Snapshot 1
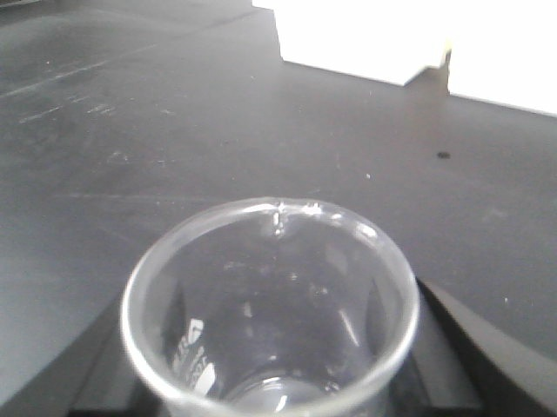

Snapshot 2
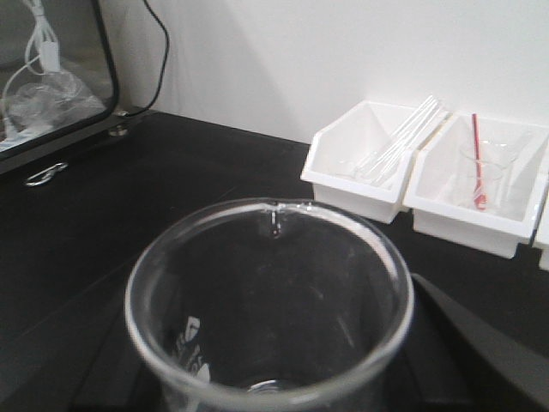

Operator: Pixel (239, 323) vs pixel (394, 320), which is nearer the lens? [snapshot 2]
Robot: pixel (394, 320)
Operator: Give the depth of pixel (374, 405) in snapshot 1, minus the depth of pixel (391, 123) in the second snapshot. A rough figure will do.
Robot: -28 inches
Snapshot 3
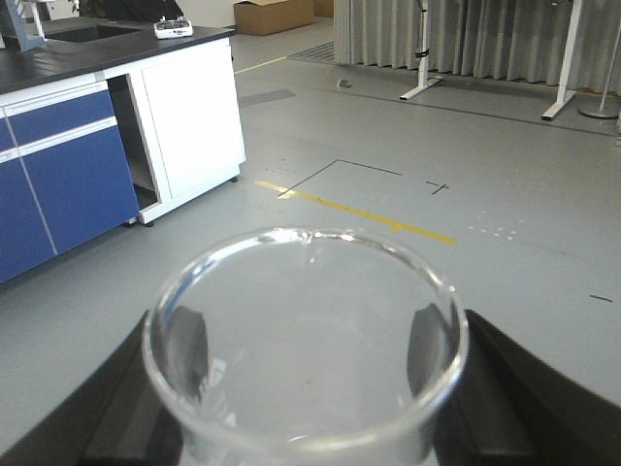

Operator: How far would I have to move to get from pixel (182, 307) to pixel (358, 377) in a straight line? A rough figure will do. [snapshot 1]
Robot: ~2 inches
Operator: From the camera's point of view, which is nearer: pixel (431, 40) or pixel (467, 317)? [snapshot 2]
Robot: pixel (467, 317)
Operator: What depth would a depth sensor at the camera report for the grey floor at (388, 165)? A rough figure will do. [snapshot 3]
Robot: ~107 inches
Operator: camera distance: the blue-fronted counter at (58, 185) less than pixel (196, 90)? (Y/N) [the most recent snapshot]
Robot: Y
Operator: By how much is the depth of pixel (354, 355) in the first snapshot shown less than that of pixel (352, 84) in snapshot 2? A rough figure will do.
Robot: 27 inches
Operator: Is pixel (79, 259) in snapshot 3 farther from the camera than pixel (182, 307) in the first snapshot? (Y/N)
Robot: Y
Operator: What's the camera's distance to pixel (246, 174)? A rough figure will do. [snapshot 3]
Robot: ~107 inches
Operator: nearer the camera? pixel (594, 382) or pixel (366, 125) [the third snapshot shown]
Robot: pixel (594, 382)
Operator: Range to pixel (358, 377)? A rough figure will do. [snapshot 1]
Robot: ~4 inches
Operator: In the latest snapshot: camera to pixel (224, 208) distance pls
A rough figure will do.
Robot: ~94 inches
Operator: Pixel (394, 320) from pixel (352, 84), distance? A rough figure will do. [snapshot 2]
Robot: ~30 inches
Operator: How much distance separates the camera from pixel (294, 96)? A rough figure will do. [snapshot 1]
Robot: ~14 inches
